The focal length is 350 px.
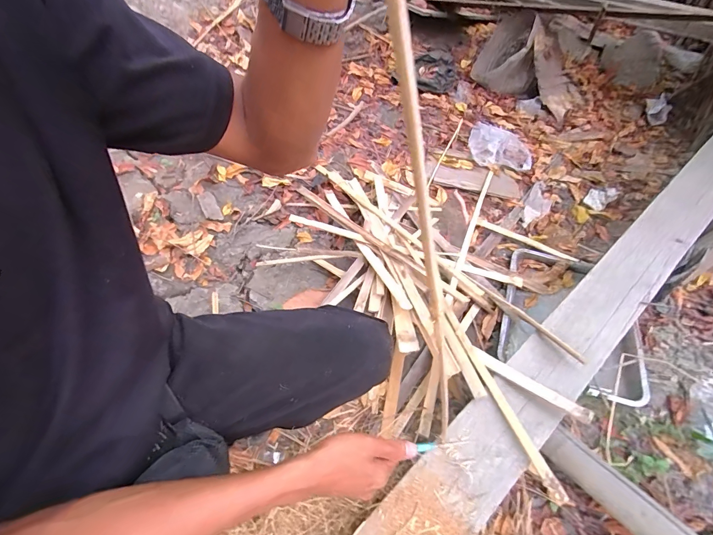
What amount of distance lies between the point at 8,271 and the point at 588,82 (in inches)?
83.39

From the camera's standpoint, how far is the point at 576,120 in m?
1.458

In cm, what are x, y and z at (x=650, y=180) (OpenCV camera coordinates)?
(106.4, -31.5, 125.0)

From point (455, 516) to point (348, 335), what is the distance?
0.959ft

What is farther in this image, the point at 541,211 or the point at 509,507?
the point at 541,211

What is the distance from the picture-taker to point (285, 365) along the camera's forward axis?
0.425 meters

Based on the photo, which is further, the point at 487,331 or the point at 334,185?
the point at 334,185

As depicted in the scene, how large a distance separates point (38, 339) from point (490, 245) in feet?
3.346

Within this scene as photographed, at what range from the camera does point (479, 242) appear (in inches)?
41.17

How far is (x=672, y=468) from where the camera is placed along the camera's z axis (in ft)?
2.236

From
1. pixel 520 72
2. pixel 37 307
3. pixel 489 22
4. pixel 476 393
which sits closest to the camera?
pixel 37 307

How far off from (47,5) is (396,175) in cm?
103.2

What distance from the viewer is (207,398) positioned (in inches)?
16.66

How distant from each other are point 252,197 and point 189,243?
23.8 cm

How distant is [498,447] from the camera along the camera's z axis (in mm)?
517

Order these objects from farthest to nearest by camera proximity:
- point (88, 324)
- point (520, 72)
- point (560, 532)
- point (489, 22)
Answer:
1. point (489, 22)
2. point (520, 72)
3. point (560, 532)
4. point (88, 324)

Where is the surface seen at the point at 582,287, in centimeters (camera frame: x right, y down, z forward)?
(45.5, 4.0, 69.4)

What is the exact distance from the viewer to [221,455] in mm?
423

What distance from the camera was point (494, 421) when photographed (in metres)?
0.539

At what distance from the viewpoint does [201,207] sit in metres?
1.038

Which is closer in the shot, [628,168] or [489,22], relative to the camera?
[628,168]

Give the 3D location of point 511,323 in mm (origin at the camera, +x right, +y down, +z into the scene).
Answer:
(384, 139, 859)

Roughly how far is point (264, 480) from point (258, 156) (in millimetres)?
299
